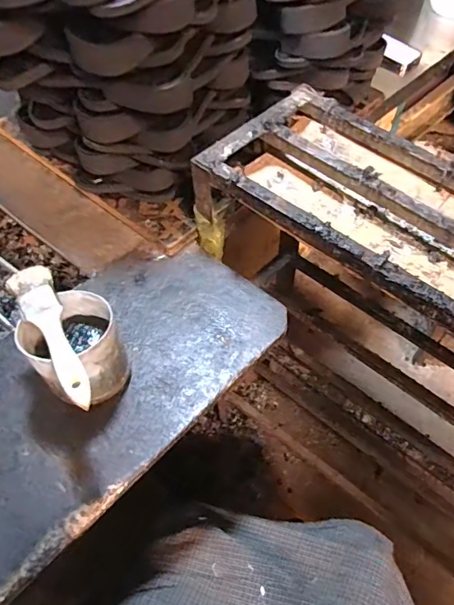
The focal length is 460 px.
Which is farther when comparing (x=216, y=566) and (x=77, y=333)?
(x=216, y=566)

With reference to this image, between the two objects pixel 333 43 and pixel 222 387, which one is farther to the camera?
pixel 333 43

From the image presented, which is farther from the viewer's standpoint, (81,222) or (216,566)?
(81,222)

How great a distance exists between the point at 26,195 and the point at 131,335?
36.6cm

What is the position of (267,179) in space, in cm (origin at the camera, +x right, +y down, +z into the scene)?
(5.5, -15.8, 61.4)

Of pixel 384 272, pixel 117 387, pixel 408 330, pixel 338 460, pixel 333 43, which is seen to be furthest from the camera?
pixel 338 460

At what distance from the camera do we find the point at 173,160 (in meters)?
0.667

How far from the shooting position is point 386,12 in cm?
76.2

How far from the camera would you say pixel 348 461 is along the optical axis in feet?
3.882

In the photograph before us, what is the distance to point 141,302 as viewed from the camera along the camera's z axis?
1.982ft

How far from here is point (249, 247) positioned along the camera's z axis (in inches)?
45.98

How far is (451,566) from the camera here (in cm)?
108.2

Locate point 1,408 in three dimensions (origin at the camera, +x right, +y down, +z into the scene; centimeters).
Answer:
(-24.6, 11.9, 52.0)

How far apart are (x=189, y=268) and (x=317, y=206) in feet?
0.626

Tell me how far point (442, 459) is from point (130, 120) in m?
0.929

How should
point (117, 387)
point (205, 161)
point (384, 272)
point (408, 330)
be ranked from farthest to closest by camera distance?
1. point (408, 330)
2. point (205, 161)
3. point (117, 387)
4. point (384, 272)

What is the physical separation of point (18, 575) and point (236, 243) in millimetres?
870

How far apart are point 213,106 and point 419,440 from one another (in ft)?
2.679

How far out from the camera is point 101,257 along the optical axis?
66.9 centimetres

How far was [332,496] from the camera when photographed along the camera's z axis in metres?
1.135

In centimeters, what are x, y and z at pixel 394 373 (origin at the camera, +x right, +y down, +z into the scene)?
(29.0, 12.4, 75.8)

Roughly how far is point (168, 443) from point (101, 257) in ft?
0.985

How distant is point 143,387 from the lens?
1.728 feet
